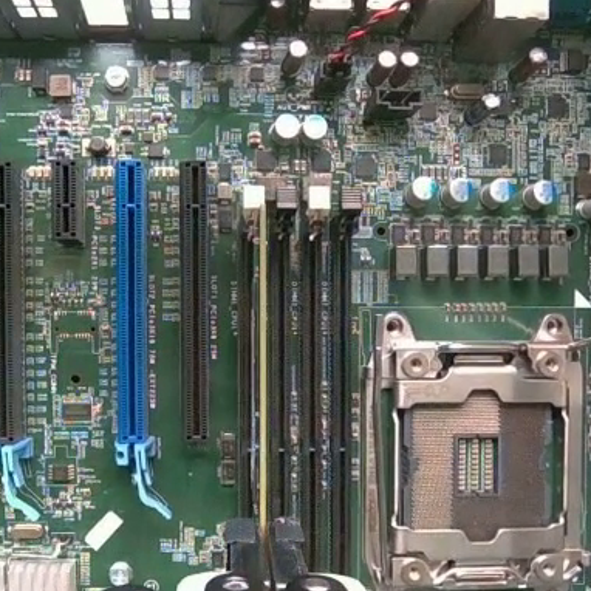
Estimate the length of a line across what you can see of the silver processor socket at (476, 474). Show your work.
True size ~ 8.3 cm
Endpoints: (476, 344), (476, 590)
Size in the image = 590 - 344 = 246 px
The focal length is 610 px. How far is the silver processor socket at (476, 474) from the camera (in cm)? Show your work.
Depth = focal length * true size / size in the image = 610 * 8.3 / 246 = 20.6 cm
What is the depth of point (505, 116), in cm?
20.8
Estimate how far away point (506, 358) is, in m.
0.207
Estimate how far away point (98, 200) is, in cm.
20.3
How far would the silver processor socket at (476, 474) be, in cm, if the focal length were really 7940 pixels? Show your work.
Depth = focal length * true size / size in the image = 7940 * 8.3 / 246 = 267.9 cm
